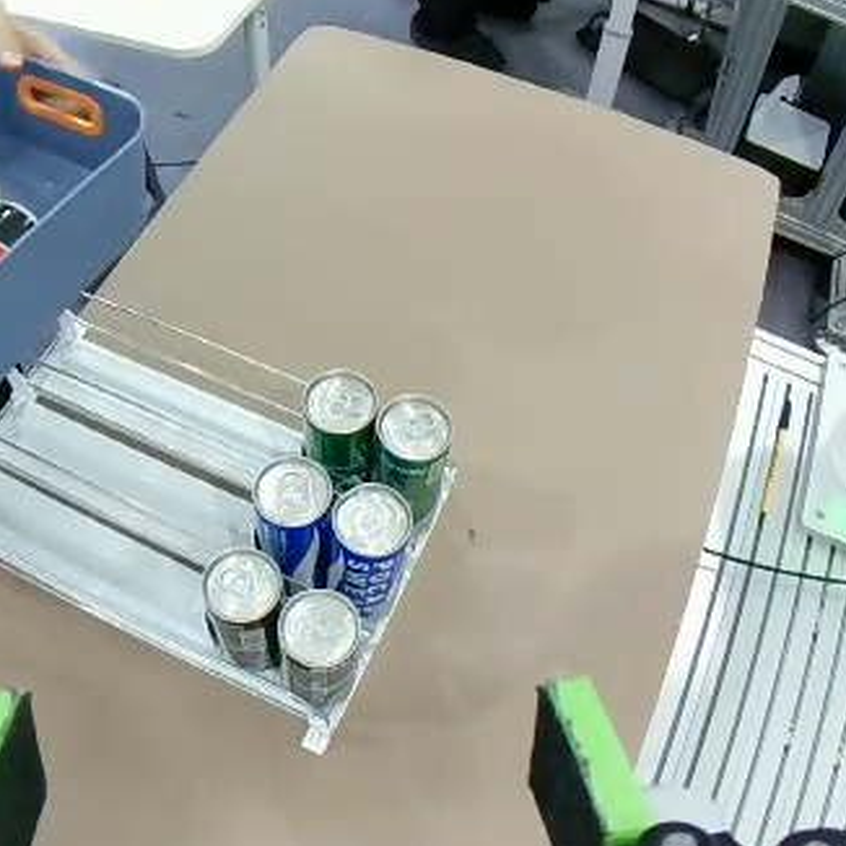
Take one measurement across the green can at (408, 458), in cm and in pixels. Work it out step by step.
Physical span: about 4.5 cm
Opposite edges: (380, 458), (447, 458)
Apparent span = 447 - 380 = 67 px
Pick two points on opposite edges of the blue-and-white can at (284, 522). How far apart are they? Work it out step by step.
Physical span: about 4.5 cm
Opposite edges: (258, 522), (328, 522)
Apparent span = 328 - 258 = 70 px
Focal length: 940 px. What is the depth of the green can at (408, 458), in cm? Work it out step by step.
Depth = focal length * physical span / apparent span = 940 * 4.5 / 67 = 63.1 cm
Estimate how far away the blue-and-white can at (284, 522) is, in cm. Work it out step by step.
Depth = focal length * physical span / apparent span = 940 * 4.5 / 70 = 60.4 cm
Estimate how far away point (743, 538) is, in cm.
87.9
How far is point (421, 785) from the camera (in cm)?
63.5
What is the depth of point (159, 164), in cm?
227.3
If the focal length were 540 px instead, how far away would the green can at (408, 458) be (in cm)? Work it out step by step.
Depth = focal length * physical span / apparent span = 540 * 4.5 / 67 = 36.3 cm
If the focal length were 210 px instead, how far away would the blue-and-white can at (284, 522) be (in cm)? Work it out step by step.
Depth = focal length * physical span / apparent span = 210 * 4.5 / 70 = 13.5 cm
